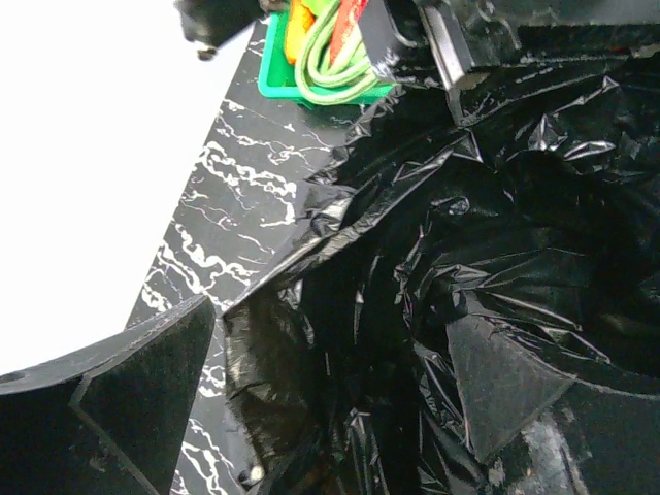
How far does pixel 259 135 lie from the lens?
21.84 inches

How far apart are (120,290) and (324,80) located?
0.435 meters

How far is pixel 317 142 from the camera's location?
20.28 inches

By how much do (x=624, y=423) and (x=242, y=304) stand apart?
4.81 inches

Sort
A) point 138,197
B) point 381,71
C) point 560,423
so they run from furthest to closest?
point 138,197 > point 381,71 > point 560,423

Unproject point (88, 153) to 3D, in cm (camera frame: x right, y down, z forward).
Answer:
(-28.9, -11.6, 47.2)

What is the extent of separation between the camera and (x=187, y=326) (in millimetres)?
125

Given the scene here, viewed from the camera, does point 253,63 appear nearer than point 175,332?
No

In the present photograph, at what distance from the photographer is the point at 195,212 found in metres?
0.596

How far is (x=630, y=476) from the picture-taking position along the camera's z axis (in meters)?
0.061

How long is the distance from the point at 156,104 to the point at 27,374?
0.509m

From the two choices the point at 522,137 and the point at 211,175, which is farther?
the point at 211,175

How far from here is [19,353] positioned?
0.521 meters

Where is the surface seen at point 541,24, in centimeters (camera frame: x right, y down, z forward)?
(5.1, -5.5, 9.6)

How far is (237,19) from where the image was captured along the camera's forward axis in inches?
3.27

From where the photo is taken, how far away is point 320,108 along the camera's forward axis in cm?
51.6

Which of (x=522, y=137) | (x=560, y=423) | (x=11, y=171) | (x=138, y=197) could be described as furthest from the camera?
(x=138, y=197)

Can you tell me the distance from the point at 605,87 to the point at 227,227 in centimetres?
48.1

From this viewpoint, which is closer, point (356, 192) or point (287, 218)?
point (356, 192)

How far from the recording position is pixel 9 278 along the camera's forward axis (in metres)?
0.467

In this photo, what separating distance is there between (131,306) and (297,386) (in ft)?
1.851

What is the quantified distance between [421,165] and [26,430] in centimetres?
17.7

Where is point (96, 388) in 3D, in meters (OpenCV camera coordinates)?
(-0.050, 0.029, 0.084)
